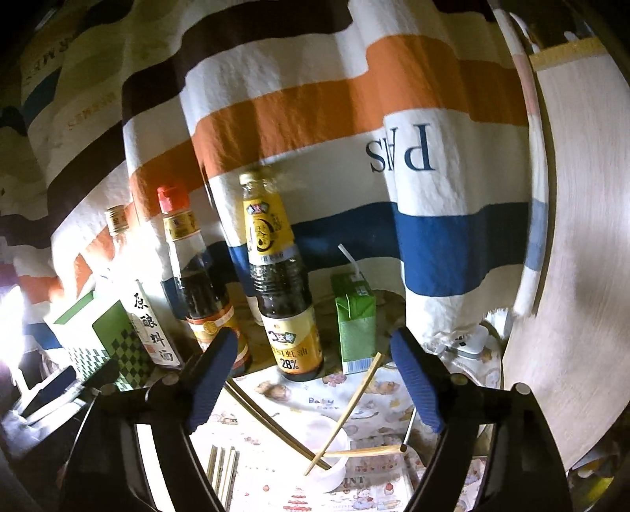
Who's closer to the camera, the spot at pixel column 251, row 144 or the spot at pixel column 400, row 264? The spot at pixel column 251, row 144.
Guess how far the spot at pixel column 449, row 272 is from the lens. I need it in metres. Approx. 0.168 meters.
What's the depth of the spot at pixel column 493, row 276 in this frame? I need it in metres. Approx. 0.196 meters.
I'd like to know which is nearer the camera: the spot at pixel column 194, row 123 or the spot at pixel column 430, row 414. The spot at pixel column 430, row 414.
